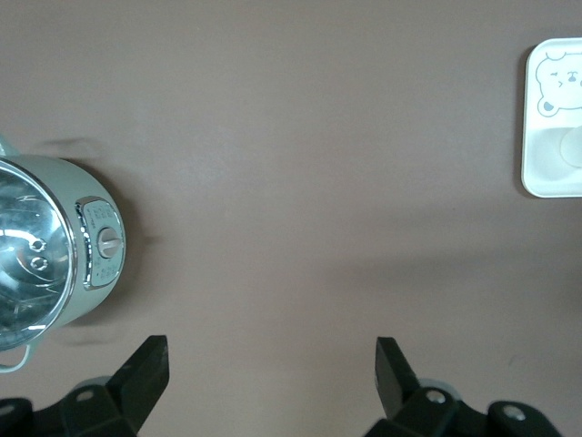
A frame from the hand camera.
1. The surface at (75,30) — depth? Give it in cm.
51.7 cm.
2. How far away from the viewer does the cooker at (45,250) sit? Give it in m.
0.482 m.
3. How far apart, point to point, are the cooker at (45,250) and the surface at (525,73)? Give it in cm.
72.3 cm.
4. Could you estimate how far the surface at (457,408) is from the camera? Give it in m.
0.100 m.
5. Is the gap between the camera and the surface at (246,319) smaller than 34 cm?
No.
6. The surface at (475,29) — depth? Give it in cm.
50.1 cm.
